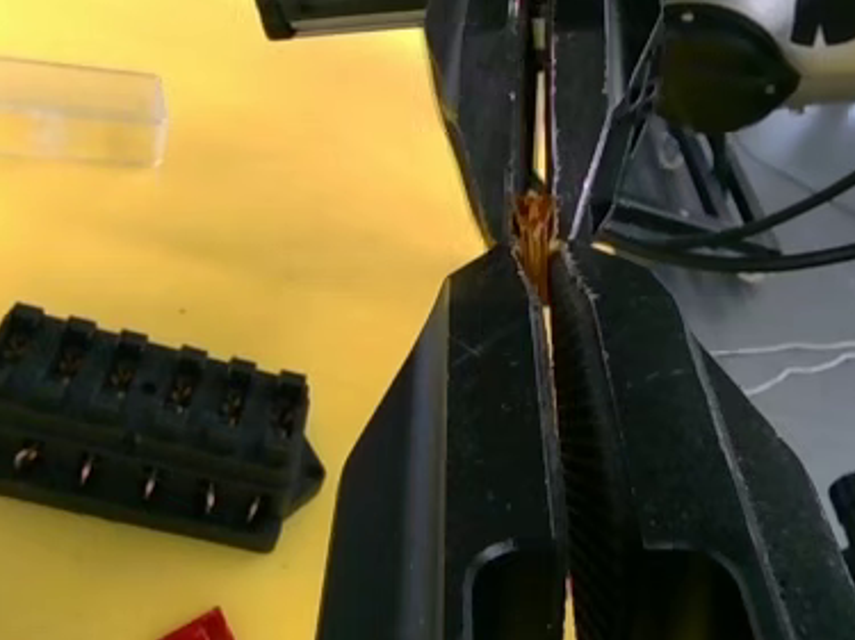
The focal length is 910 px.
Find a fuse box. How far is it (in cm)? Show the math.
Position in the image: (131, 422)
Endpoints: (111, 517), (149, 342)
Size in the image = sqrt((149 - 111)^2 + (517 - 342)^2) = 179 px
True size: about 4.7 cm
Distance from the camera = focal length * true size / size in the image = 910 * 4.7 / 179 = 23.9 cm
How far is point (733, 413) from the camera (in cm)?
6.8
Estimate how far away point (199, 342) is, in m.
0.299
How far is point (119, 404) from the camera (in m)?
0.236
